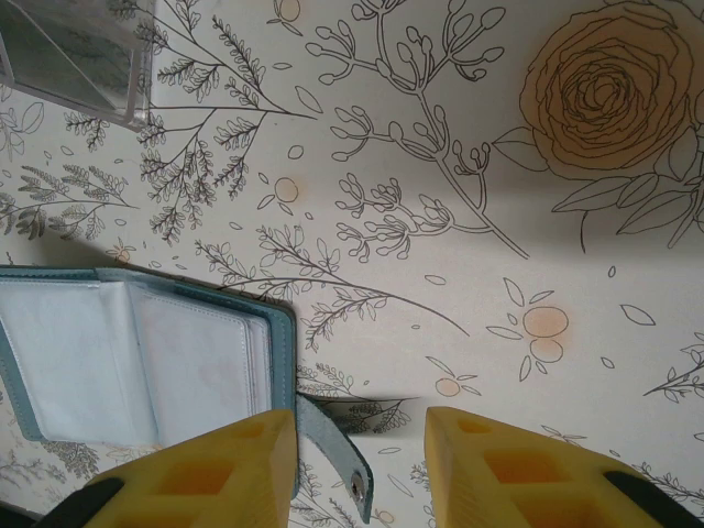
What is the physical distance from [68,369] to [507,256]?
0.684ft

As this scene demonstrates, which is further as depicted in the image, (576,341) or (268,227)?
(268,227)

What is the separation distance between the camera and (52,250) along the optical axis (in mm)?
211

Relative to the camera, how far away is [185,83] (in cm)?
14.8

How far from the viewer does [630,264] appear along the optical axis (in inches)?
4.57

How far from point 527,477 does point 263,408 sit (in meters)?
0.132

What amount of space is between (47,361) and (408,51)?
0.705 ft

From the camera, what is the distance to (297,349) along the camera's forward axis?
173mm

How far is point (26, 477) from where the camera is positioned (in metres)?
0.331

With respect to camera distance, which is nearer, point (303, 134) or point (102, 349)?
point (303, 134)

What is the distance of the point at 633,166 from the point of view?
0.353ft

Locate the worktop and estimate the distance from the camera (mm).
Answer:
[463,220], 129 mm

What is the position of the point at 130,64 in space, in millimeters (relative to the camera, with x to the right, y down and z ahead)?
(-81, -72, 153)

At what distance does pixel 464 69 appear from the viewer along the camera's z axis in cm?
11.4

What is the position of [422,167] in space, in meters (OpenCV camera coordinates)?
(0.020, -0.028, 0.128)

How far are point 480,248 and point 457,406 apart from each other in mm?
61

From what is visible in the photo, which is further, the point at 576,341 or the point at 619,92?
the point at 576,341

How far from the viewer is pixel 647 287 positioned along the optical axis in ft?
0.382
